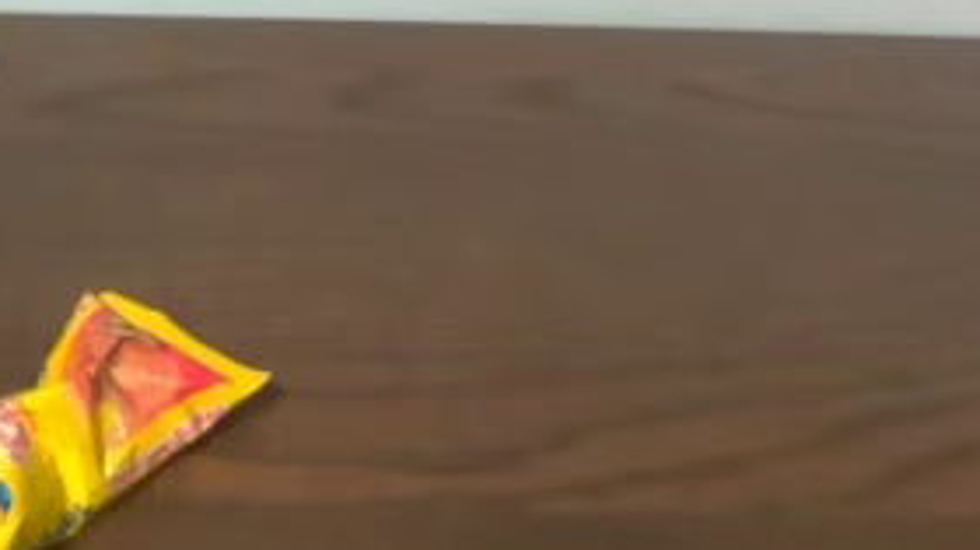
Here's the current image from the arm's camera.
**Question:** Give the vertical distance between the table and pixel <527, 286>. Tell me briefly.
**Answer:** Its height is 0.000 m.

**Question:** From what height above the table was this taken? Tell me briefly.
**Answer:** It's 0.244 m up.

